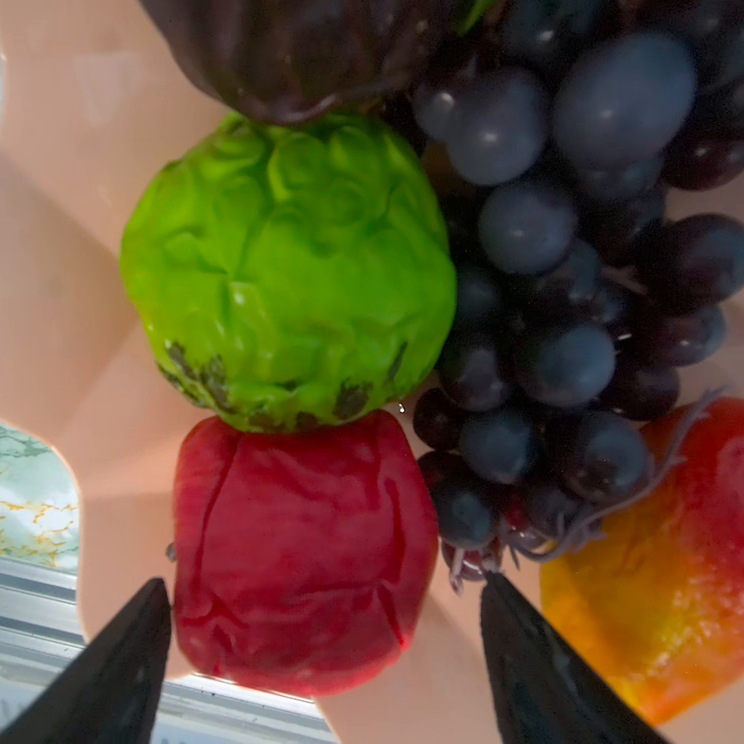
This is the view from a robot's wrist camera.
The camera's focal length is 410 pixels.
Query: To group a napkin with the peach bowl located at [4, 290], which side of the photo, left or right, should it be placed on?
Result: Left.
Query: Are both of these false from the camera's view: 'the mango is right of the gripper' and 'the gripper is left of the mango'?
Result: No.
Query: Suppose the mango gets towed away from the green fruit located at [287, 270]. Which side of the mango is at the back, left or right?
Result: Left.
